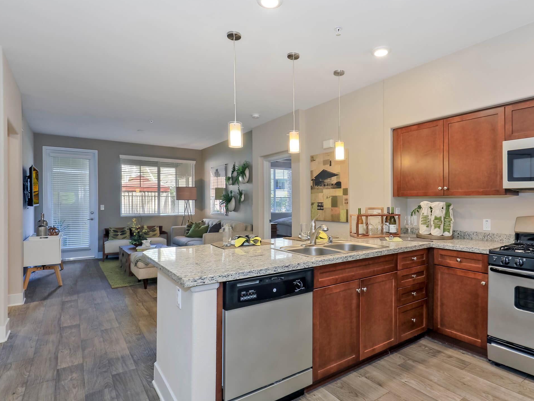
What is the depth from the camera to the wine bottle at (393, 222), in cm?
337.9
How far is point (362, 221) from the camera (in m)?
3.572
